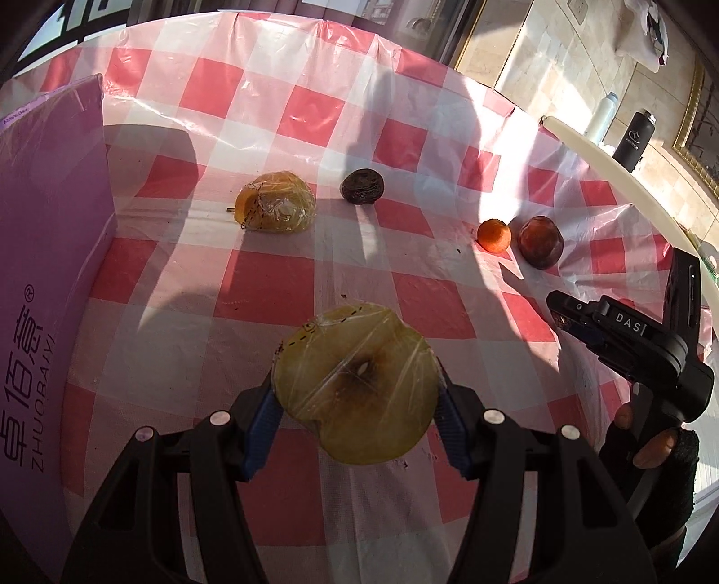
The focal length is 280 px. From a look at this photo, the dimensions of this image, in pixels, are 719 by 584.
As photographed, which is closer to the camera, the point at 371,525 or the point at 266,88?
the point at 371,525

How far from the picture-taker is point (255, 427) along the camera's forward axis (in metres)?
0.07

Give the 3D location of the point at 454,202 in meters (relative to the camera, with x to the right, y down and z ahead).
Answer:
(0.120, -0.115, 0.315)

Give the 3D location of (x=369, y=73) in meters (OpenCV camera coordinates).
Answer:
(0.011, -0.221, 0.210)

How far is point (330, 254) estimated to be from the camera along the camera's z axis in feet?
0.63

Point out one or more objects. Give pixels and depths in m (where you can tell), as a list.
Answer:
- purple box (50,252)
- small dark wrinkled fruit (362,185): 0.234 m
- dark red apple (542,241): 0.270 m

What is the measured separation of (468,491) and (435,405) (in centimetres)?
6.9

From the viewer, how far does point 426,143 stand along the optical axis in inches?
10.93

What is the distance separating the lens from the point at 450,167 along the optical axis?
0.30m

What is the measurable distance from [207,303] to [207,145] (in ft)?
0.60

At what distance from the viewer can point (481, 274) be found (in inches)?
9.38

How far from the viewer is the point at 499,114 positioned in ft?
0.83

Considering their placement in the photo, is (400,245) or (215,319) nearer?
(215,319)

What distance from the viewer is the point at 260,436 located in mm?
76

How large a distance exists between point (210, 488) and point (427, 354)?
3.38 inches

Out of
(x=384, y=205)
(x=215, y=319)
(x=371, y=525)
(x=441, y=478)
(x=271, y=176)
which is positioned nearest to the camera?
(x=371, y=525)

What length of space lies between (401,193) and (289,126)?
141 millimetres

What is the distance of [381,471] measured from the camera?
0.353ft
